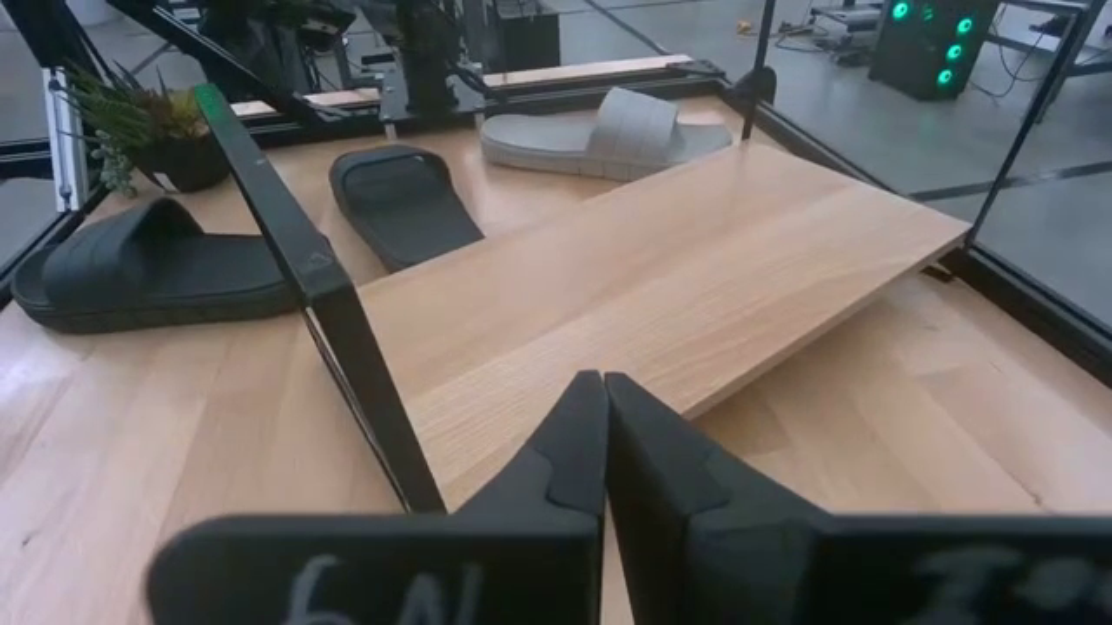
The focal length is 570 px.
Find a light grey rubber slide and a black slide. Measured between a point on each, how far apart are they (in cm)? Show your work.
Light grey rubber slide: pixel (619, 146), depth ≈ 53.3 cm
Black slide: pixel (141, 271), depth ≈ 39.3 cm
Offset across the image ≈ 37.2 cm
Depth offset = 53.3 − 39.3 = 14.0 cm
Straight-line distance = √(offset across the image² + depth offset²) = √(37.2² + 14.0²) = 39.7 cm
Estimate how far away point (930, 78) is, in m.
2.94
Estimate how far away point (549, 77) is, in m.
0.77
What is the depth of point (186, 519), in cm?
28.2
